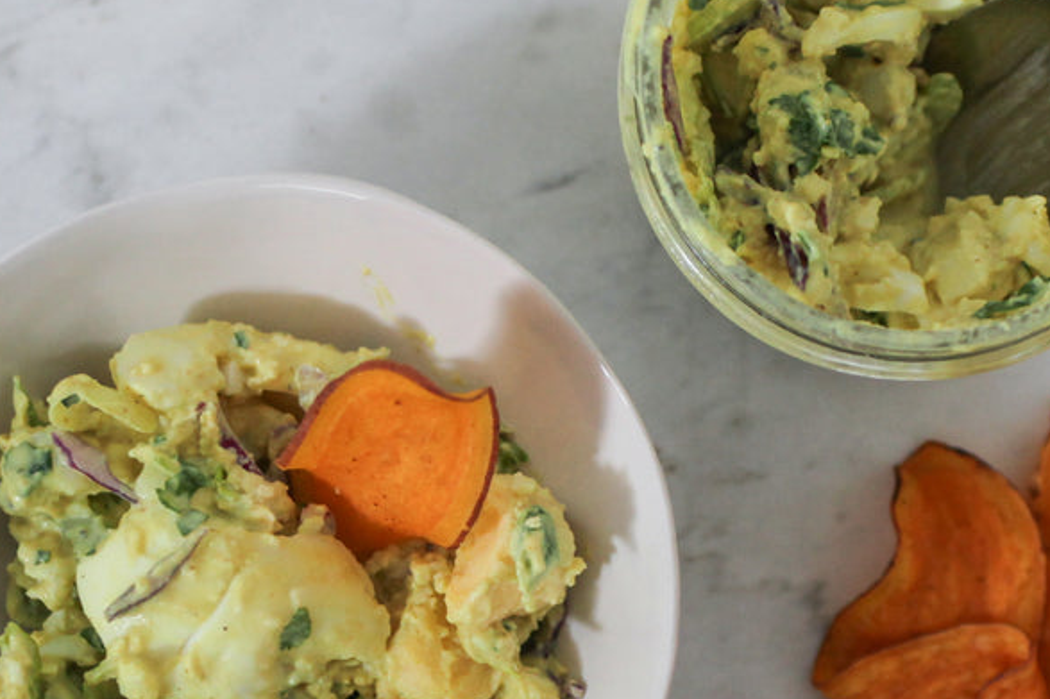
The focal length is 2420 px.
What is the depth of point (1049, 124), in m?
0.387
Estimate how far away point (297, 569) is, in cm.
35.4
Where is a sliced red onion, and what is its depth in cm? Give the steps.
Pixel: (671, 97)
Opposite edges: (662, 42), (682, 156)
Span in pixels = sqrt((682 - 662)^2 + (156 - 42)^2) = 116 px
Physical span ≈ 1.8 cm
Depth = focal length * physical span / span in pixels = 2420 * 1.8 / 116 = 37.6 cm
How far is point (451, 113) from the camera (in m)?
0.424
